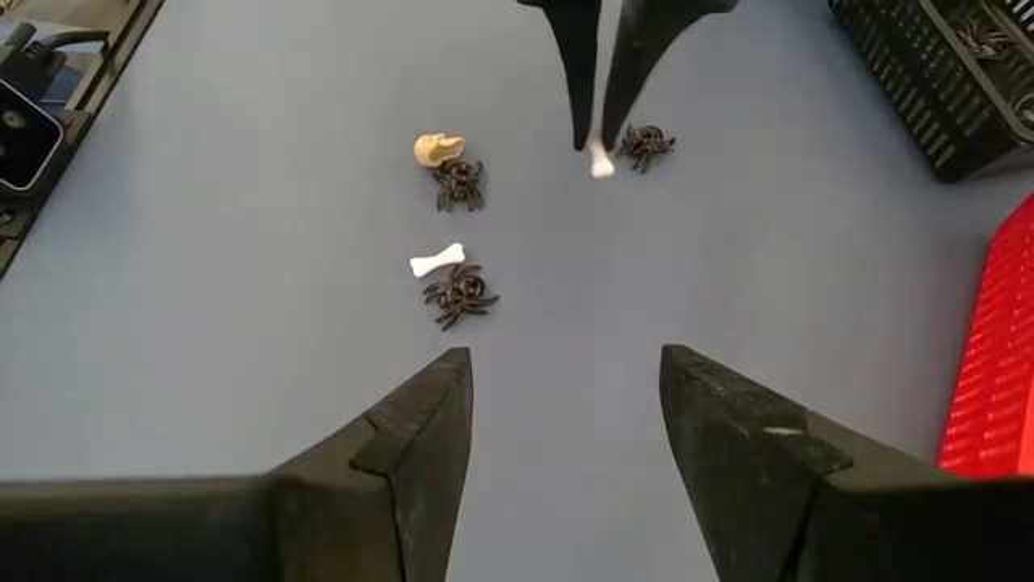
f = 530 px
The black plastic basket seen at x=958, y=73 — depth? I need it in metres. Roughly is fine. 0.22 metres
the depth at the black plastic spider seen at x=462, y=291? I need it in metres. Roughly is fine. 0.24 metres
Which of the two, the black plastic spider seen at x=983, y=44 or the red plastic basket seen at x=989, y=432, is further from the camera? The black plastic spider
